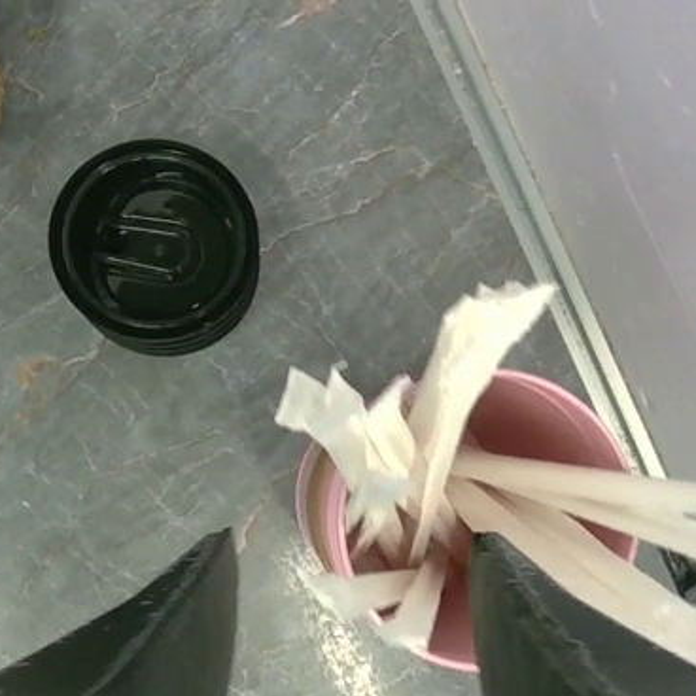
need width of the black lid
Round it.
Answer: 9 cm or so.
